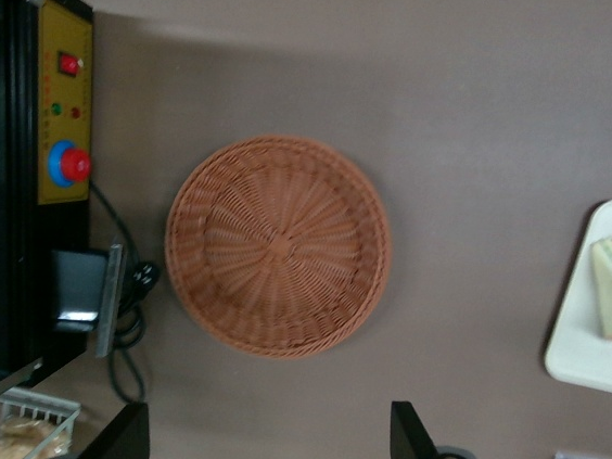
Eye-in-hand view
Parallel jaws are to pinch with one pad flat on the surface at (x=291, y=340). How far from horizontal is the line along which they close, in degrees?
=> 41
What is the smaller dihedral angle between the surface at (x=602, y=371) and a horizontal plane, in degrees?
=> 1
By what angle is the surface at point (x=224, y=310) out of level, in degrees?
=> 46
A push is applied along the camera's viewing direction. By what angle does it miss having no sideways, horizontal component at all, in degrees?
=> 10
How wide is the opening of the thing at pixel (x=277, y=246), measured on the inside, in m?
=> 0.27
